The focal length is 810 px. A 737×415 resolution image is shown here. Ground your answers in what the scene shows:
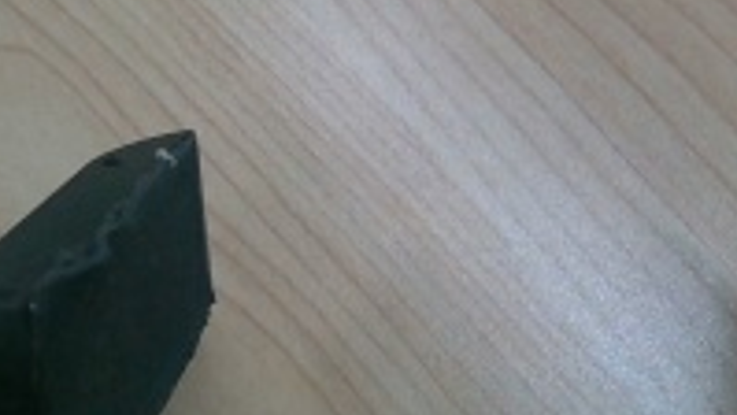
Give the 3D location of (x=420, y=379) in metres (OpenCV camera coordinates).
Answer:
(0.008, 0.025, 0.119)

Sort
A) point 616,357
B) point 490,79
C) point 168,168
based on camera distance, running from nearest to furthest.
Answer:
1. point 168,168
2. point 616,357
3. point 490,79

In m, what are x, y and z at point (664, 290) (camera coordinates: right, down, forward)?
(0.045, 0.013, 0.120)

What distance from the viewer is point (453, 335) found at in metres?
0.121

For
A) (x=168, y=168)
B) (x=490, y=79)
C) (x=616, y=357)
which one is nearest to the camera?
(x=168, y=168)

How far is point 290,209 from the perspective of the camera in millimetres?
132

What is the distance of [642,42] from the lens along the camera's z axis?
0.137 metres

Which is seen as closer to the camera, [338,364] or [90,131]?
[338,364]

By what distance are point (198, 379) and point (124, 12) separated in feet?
0.231

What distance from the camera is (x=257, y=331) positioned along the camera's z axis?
125 mm

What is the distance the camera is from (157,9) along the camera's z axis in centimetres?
15.2

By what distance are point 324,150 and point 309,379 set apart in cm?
3.7

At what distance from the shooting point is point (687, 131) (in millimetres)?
129

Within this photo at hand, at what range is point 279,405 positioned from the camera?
0.394 ft

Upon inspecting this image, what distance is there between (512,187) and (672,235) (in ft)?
0.086

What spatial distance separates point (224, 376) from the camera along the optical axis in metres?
0.123

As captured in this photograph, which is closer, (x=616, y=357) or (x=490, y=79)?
(x=616, y=357)

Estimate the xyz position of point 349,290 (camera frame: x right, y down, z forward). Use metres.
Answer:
(-0.002, 0.012, 0.126)

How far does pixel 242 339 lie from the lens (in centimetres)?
12.5

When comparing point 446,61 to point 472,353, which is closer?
point 472,353

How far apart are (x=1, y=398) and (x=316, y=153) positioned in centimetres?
7.5
